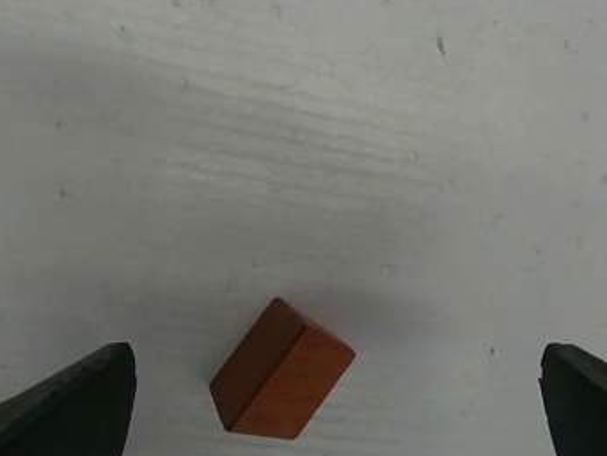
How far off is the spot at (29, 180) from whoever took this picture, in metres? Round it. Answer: 0.16 metres
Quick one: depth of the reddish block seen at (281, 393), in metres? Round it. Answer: 0.17 metres
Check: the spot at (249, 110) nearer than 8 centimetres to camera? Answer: no
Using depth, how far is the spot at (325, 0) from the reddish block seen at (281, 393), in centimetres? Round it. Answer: 10 centimetres
